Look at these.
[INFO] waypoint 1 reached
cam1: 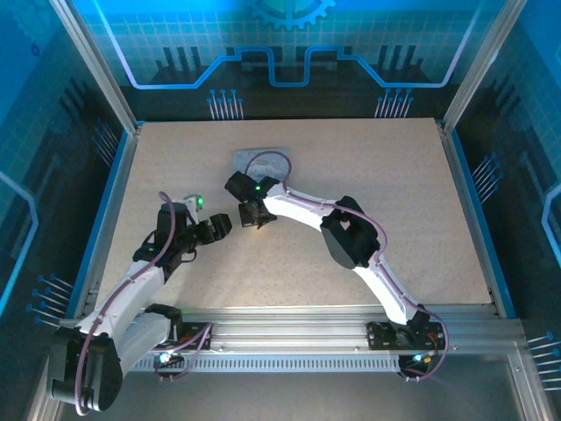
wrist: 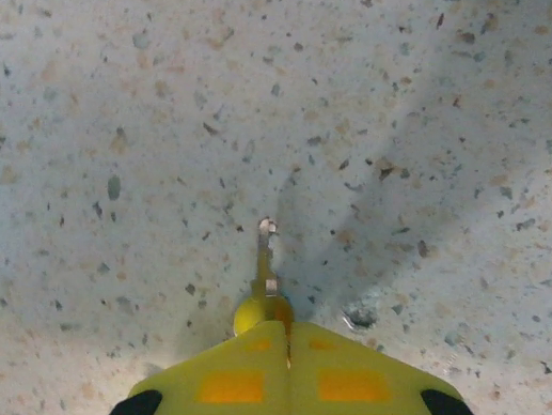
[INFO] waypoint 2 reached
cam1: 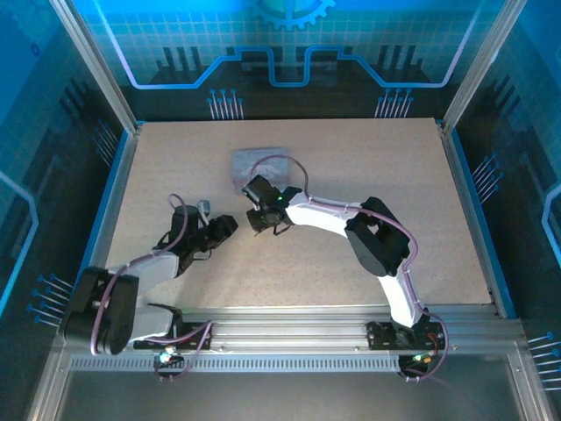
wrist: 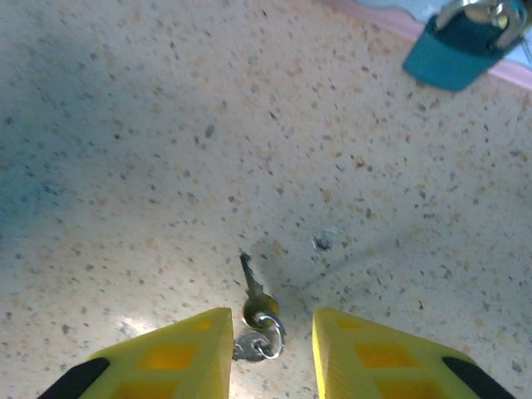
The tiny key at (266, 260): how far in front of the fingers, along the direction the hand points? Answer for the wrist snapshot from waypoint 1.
1.1 cm
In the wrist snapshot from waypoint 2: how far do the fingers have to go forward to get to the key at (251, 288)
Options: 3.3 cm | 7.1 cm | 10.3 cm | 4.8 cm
3.3 cm
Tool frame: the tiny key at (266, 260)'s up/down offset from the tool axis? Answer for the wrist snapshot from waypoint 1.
up by 1.5 cm
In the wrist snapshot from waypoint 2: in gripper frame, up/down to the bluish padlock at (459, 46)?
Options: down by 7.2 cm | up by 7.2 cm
up by 7.2 cm
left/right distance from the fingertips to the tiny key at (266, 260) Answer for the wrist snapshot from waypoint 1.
left by 0.5 cm
